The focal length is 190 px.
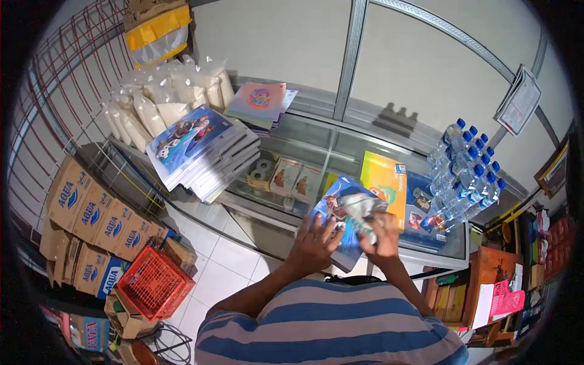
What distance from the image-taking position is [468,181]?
33.6 centimetres

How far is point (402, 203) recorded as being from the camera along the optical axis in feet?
1.96

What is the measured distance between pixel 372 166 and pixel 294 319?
1.938 feet

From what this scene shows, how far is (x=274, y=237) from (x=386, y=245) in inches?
39.45

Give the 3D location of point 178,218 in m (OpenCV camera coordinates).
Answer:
(-1.161, 0.437, 1.577)

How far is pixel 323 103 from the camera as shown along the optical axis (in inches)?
49.80

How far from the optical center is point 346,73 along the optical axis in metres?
0.97

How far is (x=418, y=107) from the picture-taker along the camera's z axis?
0.94 m

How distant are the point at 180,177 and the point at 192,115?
0.601ft

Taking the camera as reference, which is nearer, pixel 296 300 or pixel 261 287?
pixel 296 300

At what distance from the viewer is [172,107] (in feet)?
1.38

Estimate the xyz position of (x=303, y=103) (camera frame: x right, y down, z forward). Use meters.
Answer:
(0.065, -0.481, 1.207)

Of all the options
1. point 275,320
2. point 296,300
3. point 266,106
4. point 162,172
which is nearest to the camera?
point 275,320

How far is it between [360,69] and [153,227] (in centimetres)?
187.8

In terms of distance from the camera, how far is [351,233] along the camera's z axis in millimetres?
408

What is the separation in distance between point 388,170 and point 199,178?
0.65 meters

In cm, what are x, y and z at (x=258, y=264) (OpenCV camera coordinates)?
(-28.1, 71.5, 134.0)

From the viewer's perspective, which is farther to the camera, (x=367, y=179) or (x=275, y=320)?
(x=367, y=179)

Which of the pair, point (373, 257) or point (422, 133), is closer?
point (373, 257)

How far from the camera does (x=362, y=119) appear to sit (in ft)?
3.78

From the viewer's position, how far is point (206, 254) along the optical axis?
1.39 m

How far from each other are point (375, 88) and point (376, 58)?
22.1cm

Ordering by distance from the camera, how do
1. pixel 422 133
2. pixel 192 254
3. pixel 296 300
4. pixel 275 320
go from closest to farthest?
pixel 275 320, pixel 296 300, pixel 422 133, pixel 192 254
